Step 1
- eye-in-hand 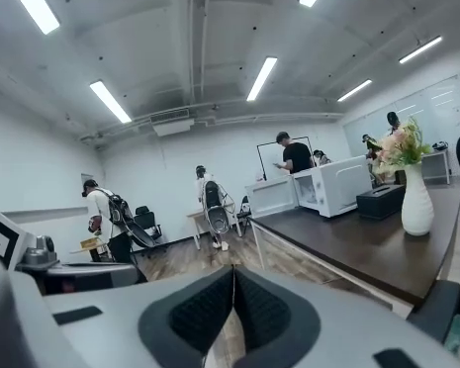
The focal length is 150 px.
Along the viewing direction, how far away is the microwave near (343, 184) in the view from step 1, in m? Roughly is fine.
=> 0.6 meters
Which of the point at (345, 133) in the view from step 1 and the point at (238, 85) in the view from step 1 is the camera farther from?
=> the point at (345, 133) in the view from step 1
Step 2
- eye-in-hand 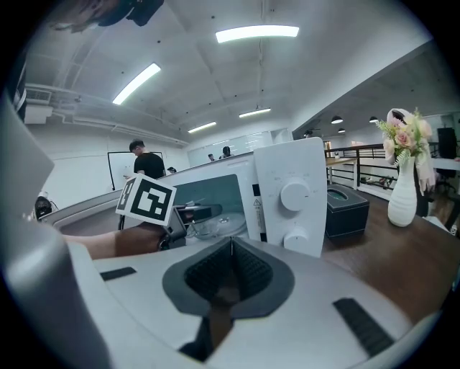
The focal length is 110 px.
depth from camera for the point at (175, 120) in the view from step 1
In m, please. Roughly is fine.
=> 3.4 meters
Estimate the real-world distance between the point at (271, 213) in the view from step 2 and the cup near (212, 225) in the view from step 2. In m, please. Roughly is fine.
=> 0.2 meters
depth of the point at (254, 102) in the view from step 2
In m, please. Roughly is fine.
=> 4.2 meters
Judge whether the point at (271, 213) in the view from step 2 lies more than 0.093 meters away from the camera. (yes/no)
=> yes
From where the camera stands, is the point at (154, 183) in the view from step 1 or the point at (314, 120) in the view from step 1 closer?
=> the point at (154, 183) in the view from step 1
